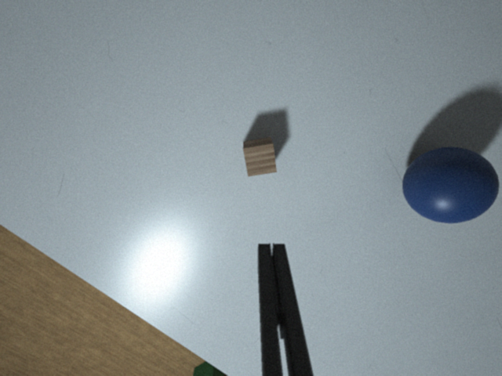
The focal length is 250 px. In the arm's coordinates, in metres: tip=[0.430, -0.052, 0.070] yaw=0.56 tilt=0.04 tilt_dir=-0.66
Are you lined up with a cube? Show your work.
Cube: pixel (260, 157)
Spot straight below the gripper: (259, 169)
Offset right in the image: about 0.000 m
Offset up in the image: about 0.011 m
Image right, in the arm's axes = (cos(yaw), sin(yaw)) = (cos(0.56), sin(0.56)) = (0.847, 0.531)
Image up, in the arm's axes = (-sin(yaw), cos(yaw)) = (-0.531, 0.847)
Move = offset right * image right + offset up * image up = 0.000 * (0.847, 0.531) + 0.011 * (-0.531, 0.847) = (-0.006, 0.009) m
Goal = tip + move = (0.430, -0.052) + (-0.006, 0.009) = (0.424, -0.043) m
Distance to move = sqrt((-0.006)^2 + 0.009^2) = 0.011 m
Lined up (within 0.02 m)? 0.011 < 0.02, so yes
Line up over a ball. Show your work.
Ball: pixel (450, 185)
Spot straight below the gripper: (259, 169)
Offset right in the image: about 0.145 m
Offset up in the image: about -0.001 m
Image right, in the arm's axes = (cos(yaw), sin(yaw)) = (cos(0.56), sin(0.56)) = (0.847, 0.531)
Image up, in the arm's axes = (-sin(yaw), cos(yaw)) = (-0.531, 0.847)
Move = offset right * image right + offset up * image up = 0.145 * (0.847, 0.531) + (-0.001) * (-0.531, 0.847) = (0.123, 0.076) m
Goal = tip + move = (0.430, -0.052) + (0.123, 0.076) = (0.553, 0.024) m
Distance to move = sqrt(0.123^2 + 0.076^2) = 0.145 m
Lined up to begin with (within 0.02 m)? 0.145 >= 0.02, so no
